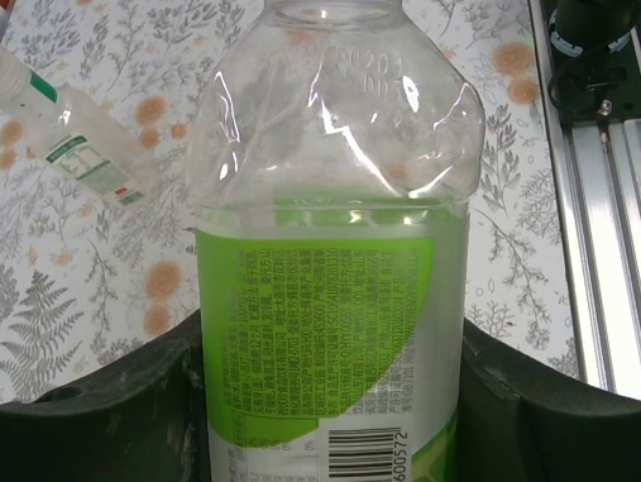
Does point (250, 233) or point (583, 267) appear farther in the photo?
point (583, 267)

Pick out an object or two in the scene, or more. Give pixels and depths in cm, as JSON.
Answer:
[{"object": "green-label bottle", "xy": [330, 316], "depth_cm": 8.0}, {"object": "slim bottle", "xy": [54, 127], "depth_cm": 41.7}]

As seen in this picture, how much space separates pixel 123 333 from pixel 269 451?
0.445m

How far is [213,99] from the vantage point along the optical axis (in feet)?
0.291

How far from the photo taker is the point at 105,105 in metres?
0.609

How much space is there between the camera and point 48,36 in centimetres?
69.0

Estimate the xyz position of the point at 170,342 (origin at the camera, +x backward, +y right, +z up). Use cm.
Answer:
(-10.2, -3.1, -2.1)

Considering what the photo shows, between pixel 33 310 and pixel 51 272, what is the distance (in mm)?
43

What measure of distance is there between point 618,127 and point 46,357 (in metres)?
0.589

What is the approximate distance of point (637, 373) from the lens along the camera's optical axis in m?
0.360

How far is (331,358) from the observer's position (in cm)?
8.1

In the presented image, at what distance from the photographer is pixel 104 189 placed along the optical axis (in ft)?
1.613

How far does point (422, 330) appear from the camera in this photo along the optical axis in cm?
8.2

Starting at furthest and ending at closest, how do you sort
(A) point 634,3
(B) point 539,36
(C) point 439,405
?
(B) point 539,36 > (A) point 634,3 > (C) point 439,405

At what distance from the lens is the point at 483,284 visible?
1.355ft

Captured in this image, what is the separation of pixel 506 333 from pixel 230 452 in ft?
1.145

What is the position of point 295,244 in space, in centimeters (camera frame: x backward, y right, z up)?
(-7.9, -0.4, -0.1)
